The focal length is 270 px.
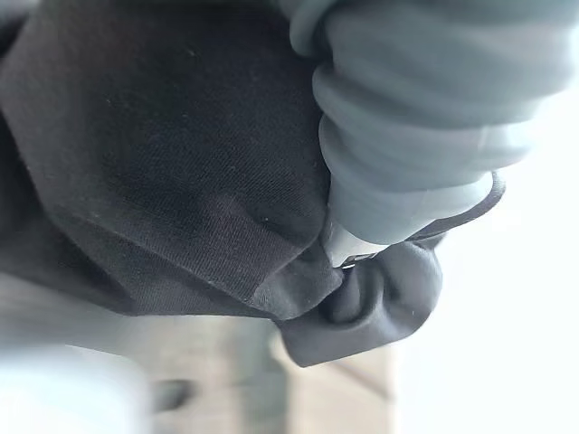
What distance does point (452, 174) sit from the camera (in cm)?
7.4

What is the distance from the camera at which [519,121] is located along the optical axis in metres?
0.065

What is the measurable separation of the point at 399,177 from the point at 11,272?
14.3 centimetres

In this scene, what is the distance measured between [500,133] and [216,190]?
0.233 feet

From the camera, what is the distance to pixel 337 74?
2.64 inches

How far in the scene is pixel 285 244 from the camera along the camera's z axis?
3.04 inches

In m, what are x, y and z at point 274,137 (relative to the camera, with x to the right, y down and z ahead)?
(-0.006, -0.023, 0.071)

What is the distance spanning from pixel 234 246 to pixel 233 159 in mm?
23

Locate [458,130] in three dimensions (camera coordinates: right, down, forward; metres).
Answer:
(0.038, -0.022, 0.065)

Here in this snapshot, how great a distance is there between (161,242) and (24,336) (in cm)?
18.1

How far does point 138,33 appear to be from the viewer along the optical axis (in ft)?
0.228

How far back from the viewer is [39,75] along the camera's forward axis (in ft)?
0.247

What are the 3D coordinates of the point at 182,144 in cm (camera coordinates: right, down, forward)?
(-2.9, -2.0, 6.8)

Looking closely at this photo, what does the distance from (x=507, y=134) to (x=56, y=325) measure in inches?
9.96

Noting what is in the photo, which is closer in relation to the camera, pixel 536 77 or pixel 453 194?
pixel 536 77

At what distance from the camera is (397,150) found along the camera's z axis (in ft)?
0.230

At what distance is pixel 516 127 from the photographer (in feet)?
0.215

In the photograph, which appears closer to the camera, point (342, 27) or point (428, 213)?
point (342, 27)

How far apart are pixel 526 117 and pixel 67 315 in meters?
0.251

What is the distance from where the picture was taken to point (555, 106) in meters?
0.063
